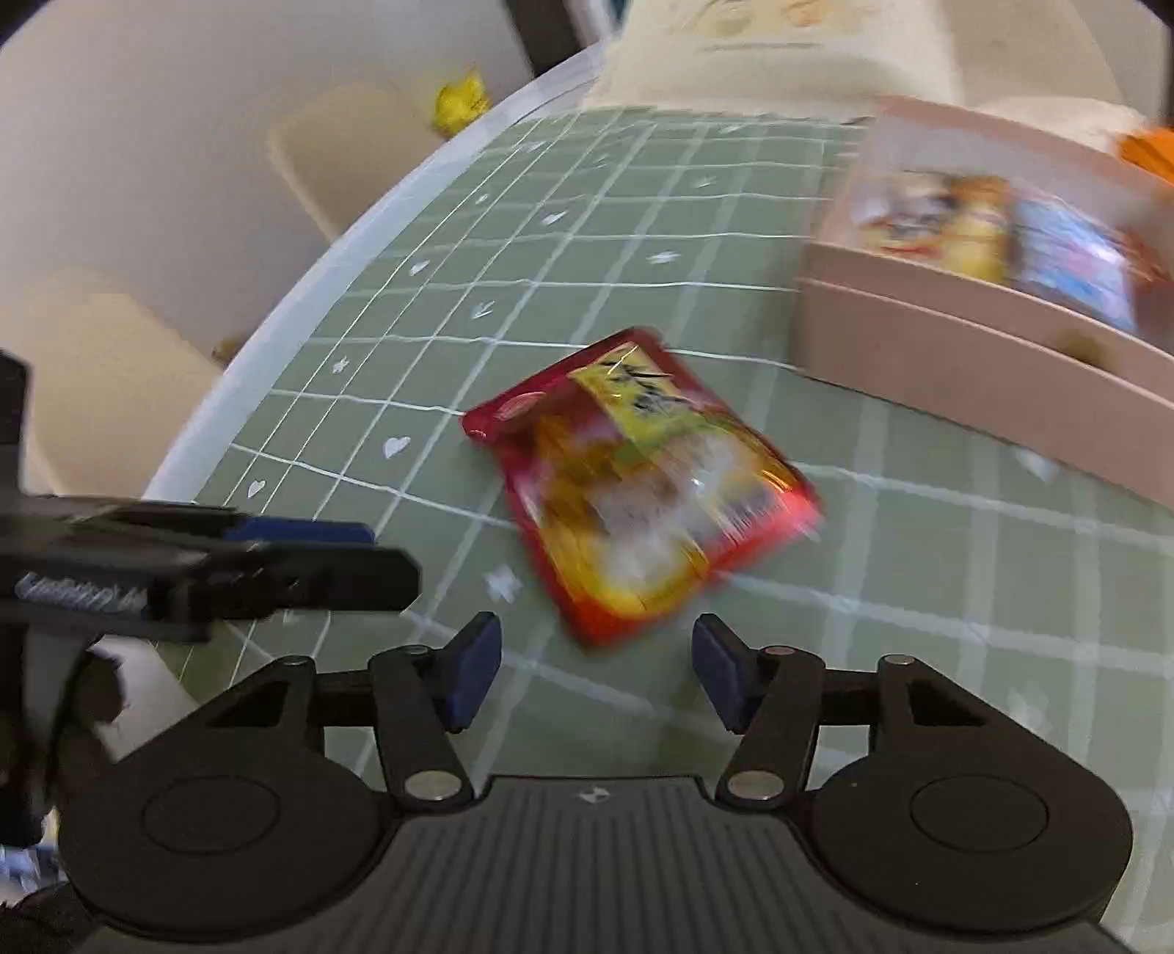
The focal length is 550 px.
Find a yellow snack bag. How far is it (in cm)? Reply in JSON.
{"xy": [940, 221], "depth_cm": 16.9}
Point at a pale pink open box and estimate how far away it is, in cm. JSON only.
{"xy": [975, 352], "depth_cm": 13.9}
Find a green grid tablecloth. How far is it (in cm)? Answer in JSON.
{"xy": [588, 243], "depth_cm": 30.2}
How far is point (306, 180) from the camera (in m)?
0.903
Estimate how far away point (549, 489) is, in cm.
19.2
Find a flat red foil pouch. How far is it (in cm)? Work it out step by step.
Position in the image: (645, 488)
Edges: (522, 537), (741, 420)
Span in the image = √((741 − 522)² + (537 − 420)²) = 248 px
True span ≈ 8.7 cm
Distance from the camera = focal length × true span ÷ span in the image = 550 × 8.7 ÷ 248 = 19.3 cm
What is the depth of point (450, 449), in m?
0.241
